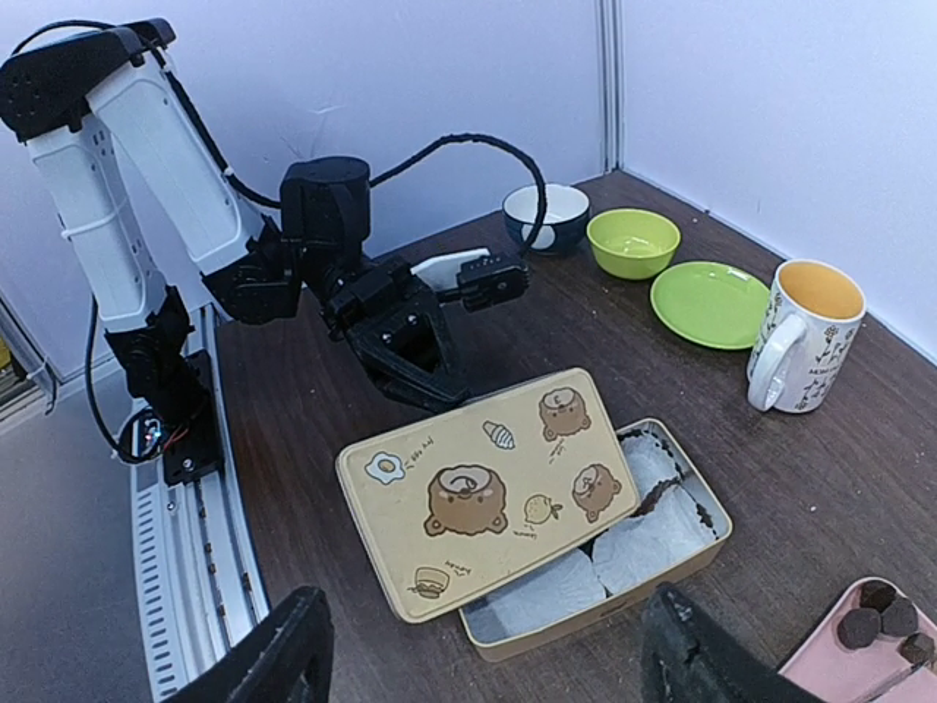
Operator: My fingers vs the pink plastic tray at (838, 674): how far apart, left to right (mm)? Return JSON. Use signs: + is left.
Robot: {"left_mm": -250}
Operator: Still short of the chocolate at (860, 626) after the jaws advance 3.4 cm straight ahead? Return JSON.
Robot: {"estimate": true}
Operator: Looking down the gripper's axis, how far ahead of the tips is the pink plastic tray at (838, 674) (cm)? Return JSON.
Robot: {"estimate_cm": 5.6}
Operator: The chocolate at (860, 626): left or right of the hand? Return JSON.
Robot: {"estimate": "right"}
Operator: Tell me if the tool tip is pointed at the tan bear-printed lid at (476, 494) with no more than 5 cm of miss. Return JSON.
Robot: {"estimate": false}
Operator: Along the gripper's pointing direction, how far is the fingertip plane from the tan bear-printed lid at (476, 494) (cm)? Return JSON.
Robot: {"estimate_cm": 16.4}
